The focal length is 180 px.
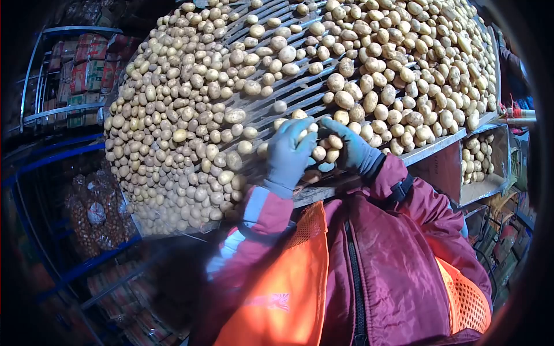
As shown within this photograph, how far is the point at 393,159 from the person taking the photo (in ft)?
0.95

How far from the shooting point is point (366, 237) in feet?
0.61

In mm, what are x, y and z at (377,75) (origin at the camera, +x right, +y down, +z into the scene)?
(286, -248, 368)

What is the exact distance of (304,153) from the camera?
1.057 feet

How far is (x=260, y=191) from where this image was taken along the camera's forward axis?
1.046 ft

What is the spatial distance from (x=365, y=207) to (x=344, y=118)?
0.831 feet

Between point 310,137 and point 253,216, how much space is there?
18.4 centimetres

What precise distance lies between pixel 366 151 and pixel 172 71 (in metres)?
0.64

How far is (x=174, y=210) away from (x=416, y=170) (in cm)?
129.2

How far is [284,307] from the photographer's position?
0.501ft

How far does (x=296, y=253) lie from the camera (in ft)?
0.79

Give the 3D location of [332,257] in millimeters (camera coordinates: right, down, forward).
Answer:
(73, 109, 185)

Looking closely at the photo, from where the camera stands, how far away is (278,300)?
6.46 inches

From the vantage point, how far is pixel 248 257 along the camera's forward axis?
31.5 centimetres

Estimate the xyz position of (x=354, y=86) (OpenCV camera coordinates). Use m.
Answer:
(0.219, -0.213, 0.397)

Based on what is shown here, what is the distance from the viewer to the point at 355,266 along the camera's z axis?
0.500ft

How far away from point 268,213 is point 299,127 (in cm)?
16.8
